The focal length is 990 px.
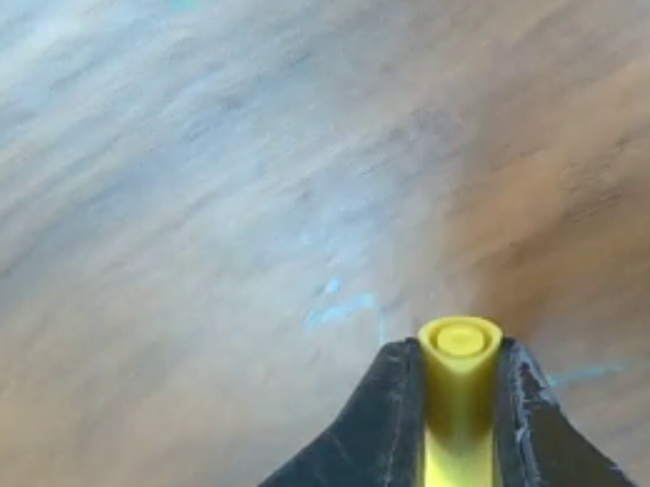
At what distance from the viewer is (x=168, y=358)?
0.188 meters

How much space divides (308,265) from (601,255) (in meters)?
0.051

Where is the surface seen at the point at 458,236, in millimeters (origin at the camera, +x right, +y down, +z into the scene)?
(23, -1, 166)

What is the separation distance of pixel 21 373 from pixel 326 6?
0.306 ft

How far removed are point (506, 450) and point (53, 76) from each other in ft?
0.349

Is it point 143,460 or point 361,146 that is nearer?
point 361,146

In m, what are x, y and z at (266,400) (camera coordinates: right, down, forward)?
(-0.010, 0.029, 0.187)

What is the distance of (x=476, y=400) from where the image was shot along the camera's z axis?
136 millimetres

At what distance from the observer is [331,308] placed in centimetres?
17.6

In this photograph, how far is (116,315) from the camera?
18.7 centimetres

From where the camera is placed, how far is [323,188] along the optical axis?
168 mm

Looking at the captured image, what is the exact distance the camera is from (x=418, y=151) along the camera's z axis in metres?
0.162

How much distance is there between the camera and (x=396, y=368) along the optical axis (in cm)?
13.2

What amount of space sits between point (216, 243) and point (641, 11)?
8.2 cm

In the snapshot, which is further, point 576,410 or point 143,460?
point 143,460

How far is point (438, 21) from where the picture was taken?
0.502 feet

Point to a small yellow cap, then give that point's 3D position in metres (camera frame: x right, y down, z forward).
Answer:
[458, 383], at (0.019, 0.019, 0.134)

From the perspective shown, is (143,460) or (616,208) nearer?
(616,208)
